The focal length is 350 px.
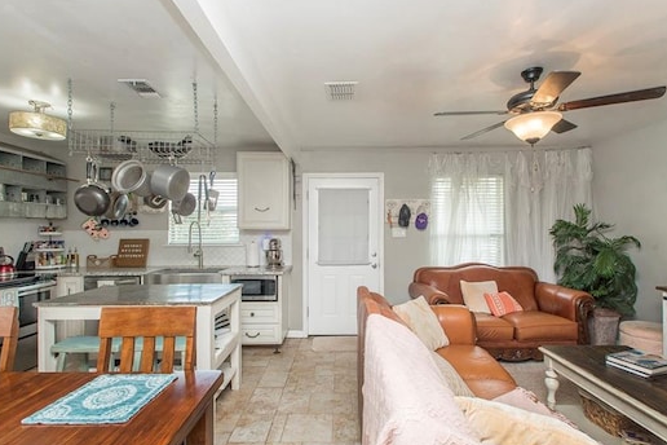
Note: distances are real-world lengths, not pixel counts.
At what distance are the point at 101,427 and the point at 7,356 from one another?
94 centimetres

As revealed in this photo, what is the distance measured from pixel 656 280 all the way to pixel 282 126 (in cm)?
412

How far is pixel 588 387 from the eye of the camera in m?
2.07

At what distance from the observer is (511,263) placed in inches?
173

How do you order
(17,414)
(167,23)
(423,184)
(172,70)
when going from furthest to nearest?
(423,184), (172,70), (167,23), (17,414)

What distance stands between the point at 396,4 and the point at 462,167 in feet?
10.0

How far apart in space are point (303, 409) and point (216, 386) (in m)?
1.49

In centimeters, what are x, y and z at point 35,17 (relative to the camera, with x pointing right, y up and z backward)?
(-153, 105, -182)

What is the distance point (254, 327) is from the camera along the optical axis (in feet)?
12.9

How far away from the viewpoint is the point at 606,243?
3763 mm

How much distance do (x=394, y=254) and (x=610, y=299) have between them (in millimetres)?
2349

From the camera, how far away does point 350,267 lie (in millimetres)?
4568

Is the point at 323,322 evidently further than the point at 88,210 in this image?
Yes

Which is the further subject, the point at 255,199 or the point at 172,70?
the point at 255,199

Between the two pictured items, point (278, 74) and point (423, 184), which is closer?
point (278, 74)

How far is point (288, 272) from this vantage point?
14.2 ft

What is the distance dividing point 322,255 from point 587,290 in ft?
9.96

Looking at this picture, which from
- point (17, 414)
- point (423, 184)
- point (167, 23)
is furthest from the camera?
point (423, 184)

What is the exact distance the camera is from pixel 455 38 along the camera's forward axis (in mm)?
2003

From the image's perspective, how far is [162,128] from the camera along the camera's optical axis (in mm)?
3752

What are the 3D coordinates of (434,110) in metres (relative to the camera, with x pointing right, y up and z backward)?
(0.92, 1.01, -3.19)

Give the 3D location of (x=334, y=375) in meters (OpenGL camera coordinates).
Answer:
(0.01, -1.45, -3.25)

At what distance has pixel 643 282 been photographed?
12.3ft
